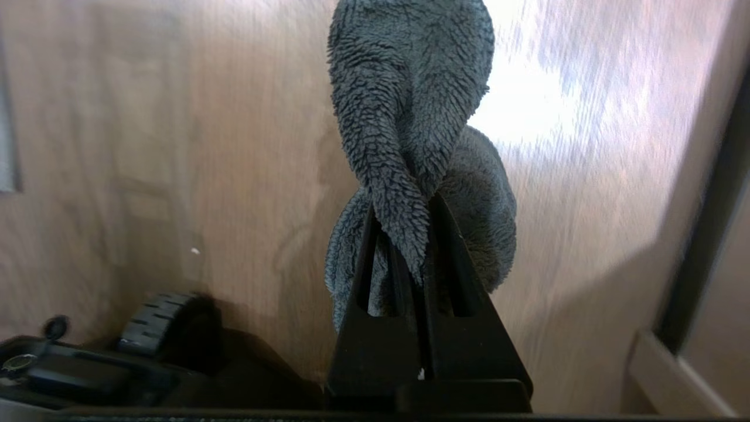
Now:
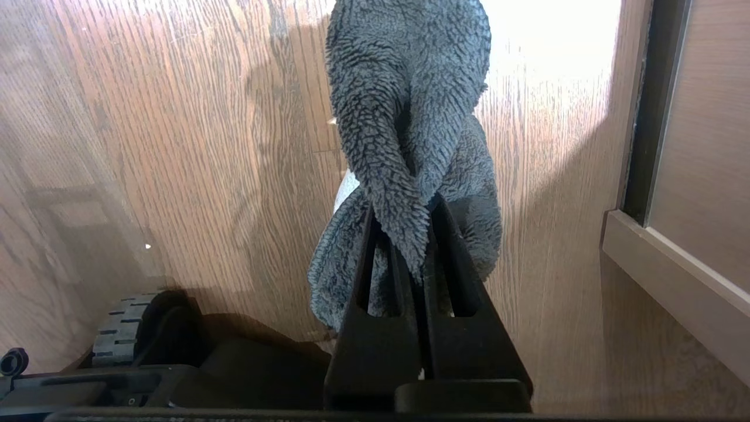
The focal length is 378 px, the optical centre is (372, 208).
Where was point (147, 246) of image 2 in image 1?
[195, 250]
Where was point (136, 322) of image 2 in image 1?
[166, 319]
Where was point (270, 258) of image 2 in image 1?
[301, 292]
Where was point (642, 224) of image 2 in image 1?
[674, 353]
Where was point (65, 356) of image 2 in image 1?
[87, 332]
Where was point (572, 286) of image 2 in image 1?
[588, 398]
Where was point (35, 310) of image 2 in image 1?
[78, 281]
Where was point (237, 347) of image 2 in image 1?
[247, 368]
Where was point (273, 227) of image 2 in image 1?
[314, 263]
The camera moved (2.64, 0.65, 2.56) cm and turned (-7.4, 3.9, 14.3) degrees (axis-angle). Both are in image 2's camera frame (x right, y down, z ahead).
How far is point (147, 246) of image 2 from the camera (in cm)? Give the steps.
In image 1: (195, 250)
Lens distortion: small
With the camera's turn undone = (195, 250) rotated by (7.4, -3.9, -14.3) degrees = (176, 249)
Parallax in x = 176 - 147 = 29 px
Pixels from centre = 176 - 372 = -196 px
Depth = (focal length * move right - pixels from centre * move ahead) / parallax = (378 * 2.64 - (-196) * 2.56) / 29 = (997.92 - (-501.76)) / 29 = 1499.68 / 29 = 51.7 cm
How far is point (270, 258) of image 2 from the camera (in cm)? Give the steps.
In image 1: (301, 292)
Lens distortion: small
With the camera's turn undone = (301, 292) rotated by (7.4, -3.9, -14.3) degrees = (293, 261)
Parallax in x = 293 - 270 = 23 px
Pixels from centre = 293 - 372 = -79 px
Depth = (focal length * move right - pixels from centre * move ahead) / parallax = (378 * 2.64 - (-79) * 2.56) / 23 = (997.92 - (-202.24)) / 23 = 1200.16 / 23 = 52.2 cm
